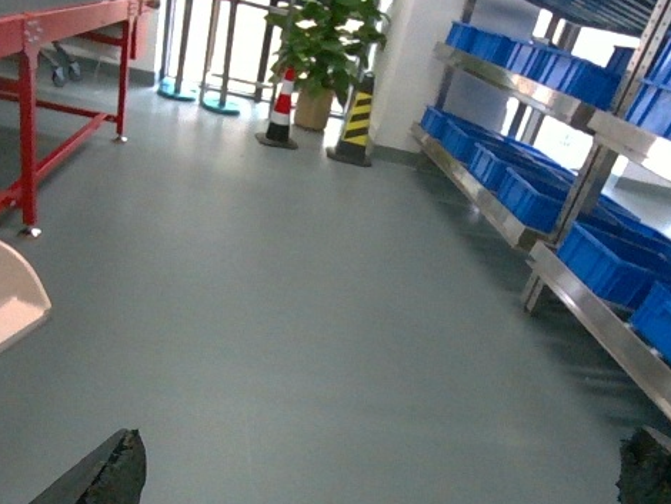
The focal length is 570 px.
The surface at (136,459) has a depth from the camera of 9.2 cm.
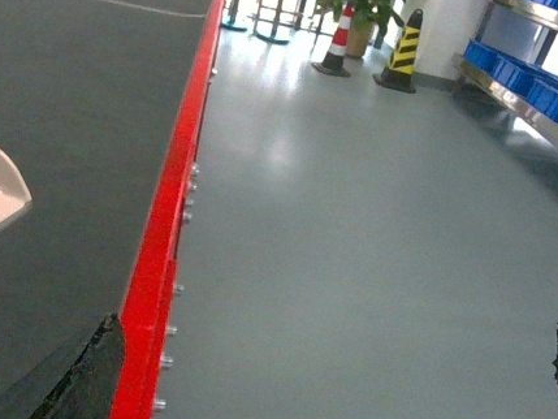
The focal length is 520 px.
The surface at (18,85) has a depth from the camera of 78.9 cm.
